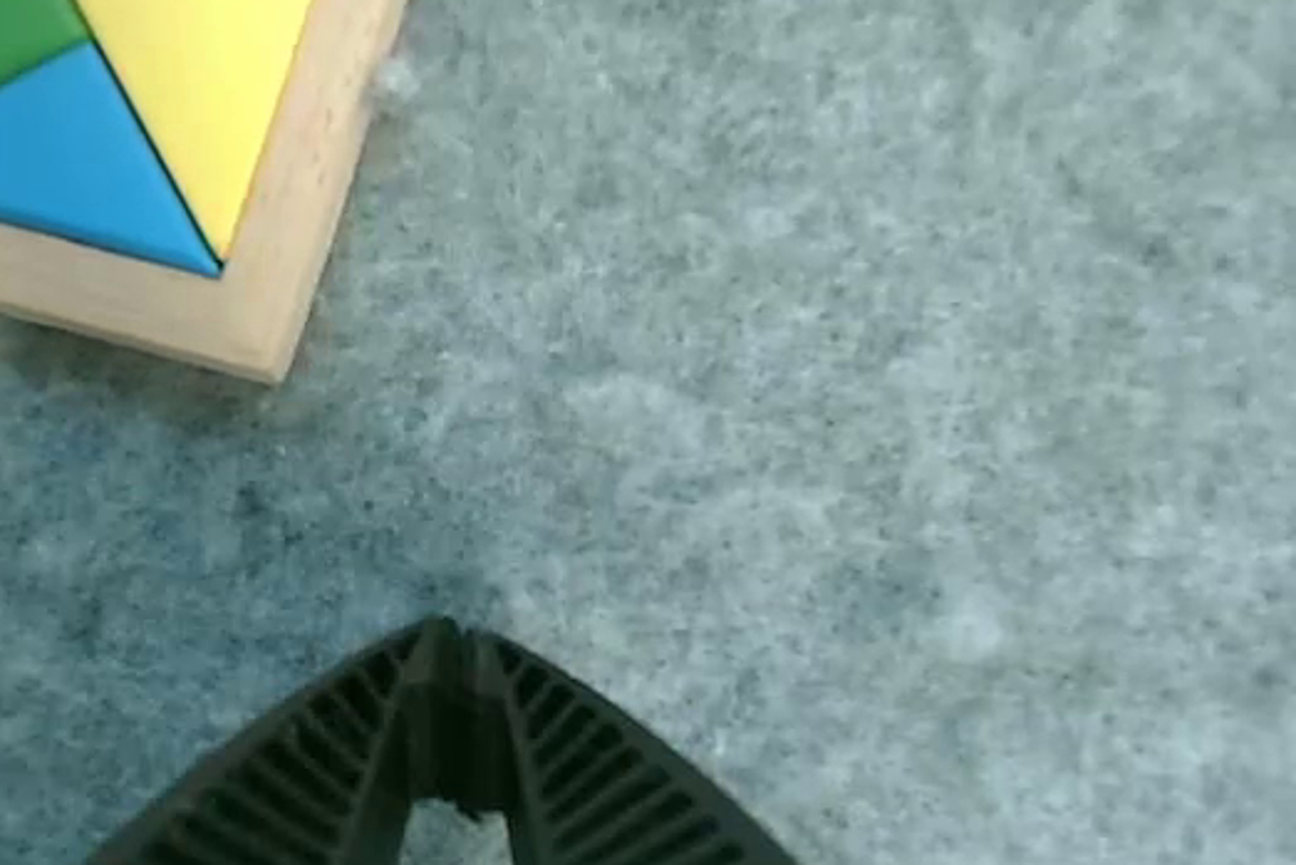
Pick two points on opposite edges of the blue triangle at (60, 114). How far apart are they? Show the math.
True span: about 2.3 cm
Opposite edges: (31, 227), (79, 45)
Span in the image = sqrt((79 - 31)^2 + (227 - 45)^2) = 188 px
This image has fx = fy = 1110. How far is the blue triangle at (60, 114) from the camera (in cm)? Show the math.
Distance = focal length * true span / span in the image = 1110 * 2.3 / 188 = 13.6 cm
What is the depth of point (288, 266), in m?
0.131
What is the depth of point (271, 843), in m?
0.092
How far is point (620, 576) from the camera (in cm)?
13.3
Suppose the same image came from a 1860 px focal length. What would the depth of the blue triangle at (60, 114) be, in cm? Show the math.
Distance = focal length * true span / span in the image = 1860 * 2.3 / 188 = 22.8 cm
